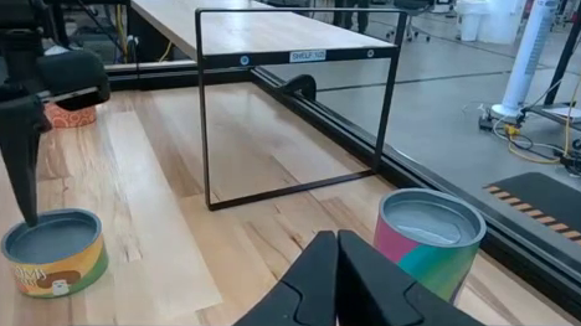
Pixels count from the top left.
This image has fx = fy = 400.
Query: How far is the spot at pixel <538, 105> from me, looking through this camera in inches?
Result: roughly 114.5 inches
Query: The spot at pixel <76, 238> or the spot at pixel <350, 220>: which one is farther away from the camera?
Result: the spot at pixel <350, 220>
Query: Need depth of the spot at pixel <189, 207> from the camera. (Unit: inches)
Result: roughly 15.4 inches
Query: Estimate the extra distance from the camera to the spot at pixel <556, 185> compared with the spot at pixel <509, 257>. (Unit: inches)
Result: roughly 70.8 inches
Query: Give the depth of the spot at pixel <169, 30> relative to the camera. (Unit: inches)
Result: roughly 16.4 inches
